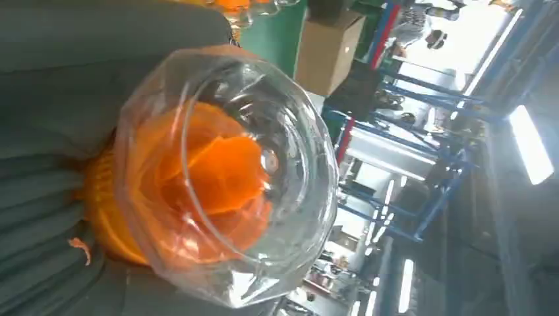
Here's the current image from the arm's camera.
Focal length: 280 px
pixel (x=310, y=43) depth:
848 mm.
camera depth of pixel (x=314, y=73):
898 mm.
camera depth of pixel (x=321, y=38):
826 mm.
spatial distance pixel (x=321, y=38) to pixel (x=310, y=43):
37 mm.
